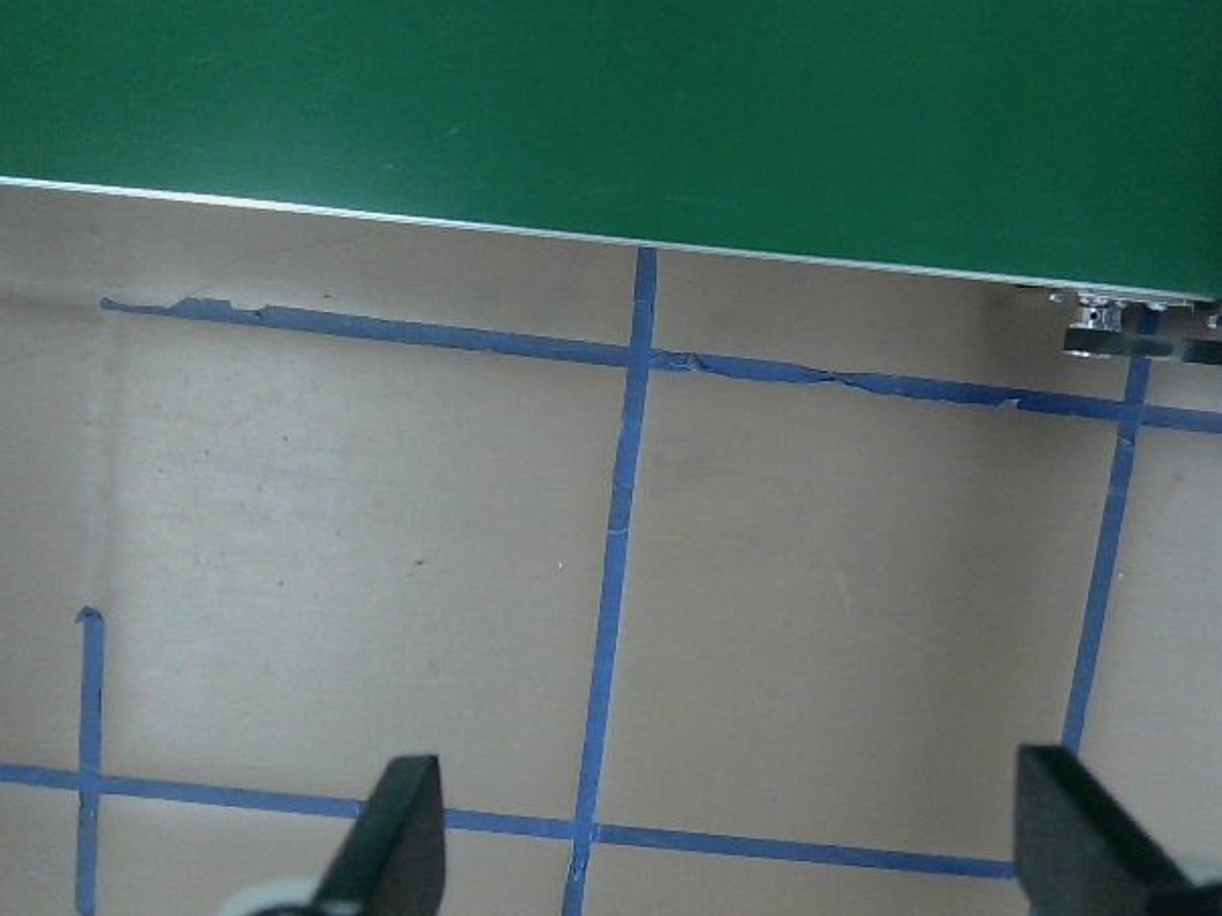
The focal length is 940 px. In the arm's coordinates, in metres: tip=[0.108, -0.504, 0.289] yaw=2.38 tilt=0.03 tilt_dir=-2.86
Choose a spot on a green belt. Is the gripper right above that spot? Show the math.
Green belt: pixel (651, 67)
Where the gripper would land: (672, 510)
Error right in the picture ≈ -0.008 m
Error up in the picture ≈ 0.181 m
Picture right, in the arm's axes = (cos(yaw), sin(yaw)) = (cos(2.38), sin(2.38)) = (-0.724, 0.690)
Picture up, in the arm's axes = (-sin(yaw), cos(yaw)) = (-0.690, -0.724)
Move = error right · picture right + error up · picture up = -0.008 · (-0.724, 0.690) + 0.181 · (-0.690, -0.724) = (-0.119, -0.137) m
New position = tip + move = (0.108, -0.504) + (-0.119, -0.137) = (-0.011, -0.641) m
Length of the move = √((-0.119)² + (-0.137)²) = 0.181 m
Lined up (within 0.02 m)? 0.181 ≥ 0.02, so no
